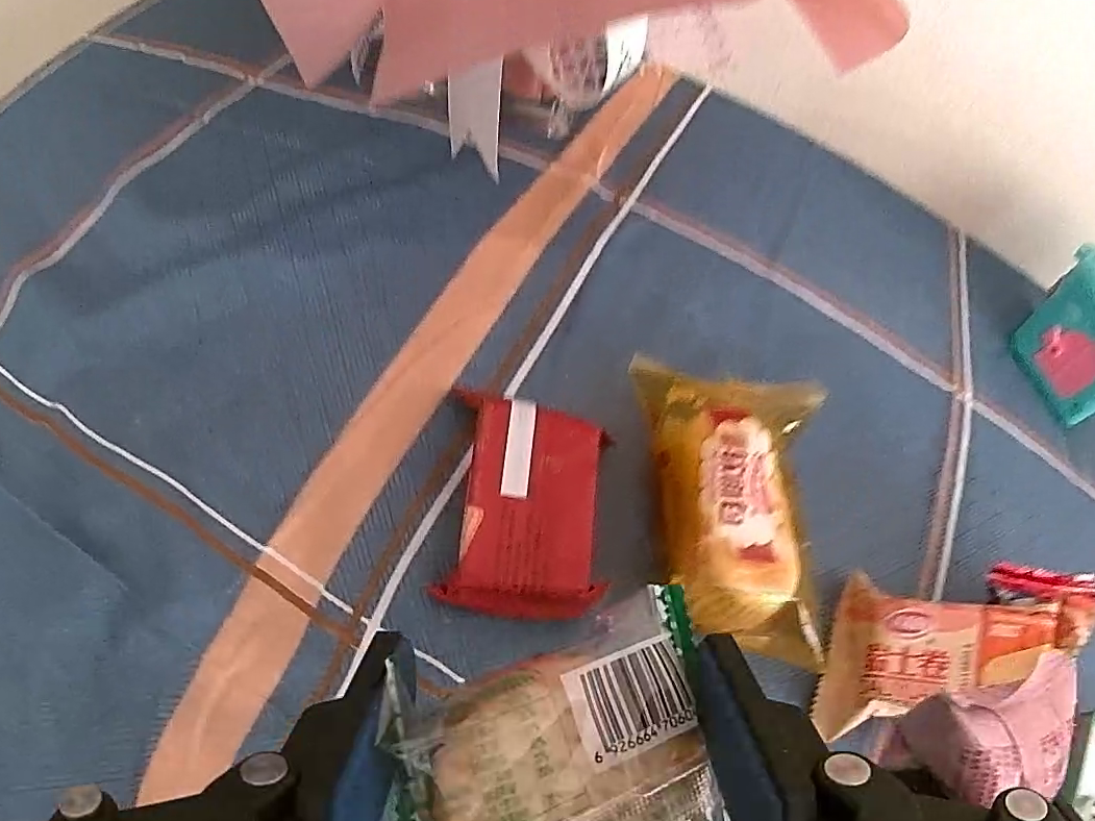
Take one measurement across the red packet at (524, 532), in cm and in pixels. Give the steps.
Physical span ≈ 6.7 cm
Edge pixels: (513, 618), (542, 407)
Span in pixels = sqrt((542 - 513)^2 + (618 - 407)^2) = 213 px
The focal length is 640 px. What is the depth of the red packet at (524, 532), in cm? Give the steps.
Depth = focal length * physical span / span in pixels = 640 * 6.7 / 213 = 20.1 cm
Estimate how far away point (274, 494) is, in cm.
20.2
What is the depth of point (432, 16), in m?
0.175
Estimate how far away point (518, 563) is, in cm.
18.7
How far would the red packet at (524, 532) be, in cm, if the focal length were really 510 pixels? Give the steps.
Depth = focal length * physical span / span in pixels = 510 * 6.7 / 213 = 16.0 cm
